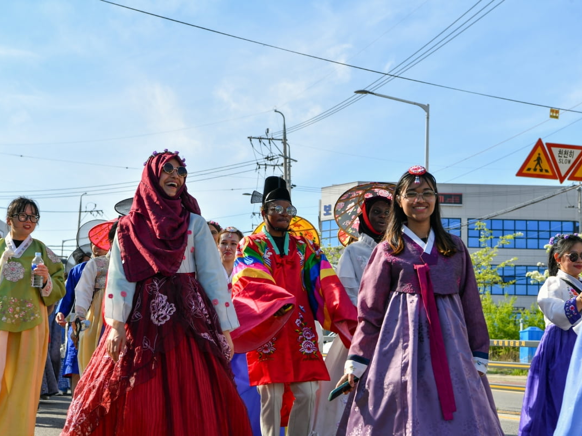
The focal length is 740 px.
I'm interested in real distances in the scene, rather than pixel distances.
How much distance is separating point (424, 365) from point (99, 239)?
5.41m

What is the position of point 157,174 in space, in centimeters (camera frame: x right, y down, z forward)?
(-88, -28, 482)

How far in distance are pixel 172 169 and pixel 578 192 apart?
4166cm

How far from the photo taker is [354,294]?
6.36 meters

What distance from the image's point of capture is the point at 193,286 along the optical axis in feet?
15.4

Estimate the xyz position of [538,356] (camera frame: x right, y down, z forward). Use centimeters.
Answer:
(209, 117, 627)

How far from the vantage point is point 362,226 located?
258 inches

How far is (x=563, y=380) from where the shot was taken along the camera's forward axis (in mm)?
6002

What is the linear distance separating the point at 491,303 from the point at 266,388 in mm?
26307

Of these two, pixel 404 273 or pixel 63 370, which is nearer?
pixel 404 273

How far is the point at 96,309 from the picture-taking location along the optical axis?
8.05m

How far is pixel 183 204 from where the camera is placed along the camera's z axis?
496 centimetres

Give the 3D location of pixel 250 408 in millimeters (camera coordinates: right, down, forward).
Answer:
(-355, 1649, 6383)

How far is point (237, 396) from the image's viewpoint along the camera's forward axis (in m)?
4.48

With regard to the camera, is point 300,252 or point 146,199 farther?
point 300,252

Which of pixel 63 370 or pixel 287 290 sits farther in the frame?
pixel 63 370

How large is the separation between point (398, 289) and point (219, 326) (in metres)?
1.18

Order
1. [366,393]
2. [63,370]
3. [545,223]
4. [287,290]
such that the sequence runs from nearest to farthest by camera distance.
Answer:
1. [366,393]
2. [287,290]
3. [63,370]
4. [545,223]

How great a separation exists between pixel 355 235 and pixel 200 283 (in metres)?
3.23

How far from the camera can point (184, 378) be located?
4.33m

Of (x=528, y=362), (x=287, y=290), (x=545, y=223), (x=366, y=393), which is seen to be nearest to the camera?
(x=366, y=393)

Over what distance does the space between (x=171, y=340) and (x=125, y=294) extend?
42 cm

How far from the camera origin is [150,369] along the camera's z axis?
4.32 metres
